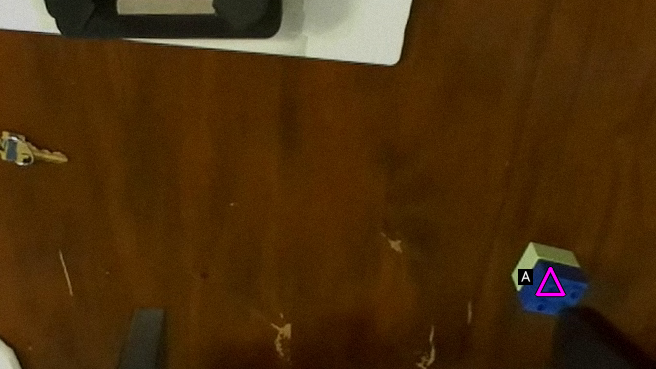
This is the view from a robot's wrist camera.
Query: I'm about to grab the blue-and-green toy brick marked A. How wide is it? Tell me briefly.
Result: 5.2 cm, roughly.
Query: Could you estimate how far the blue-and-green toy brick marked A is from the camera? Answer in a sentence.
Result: It's about 48.9 cm away.
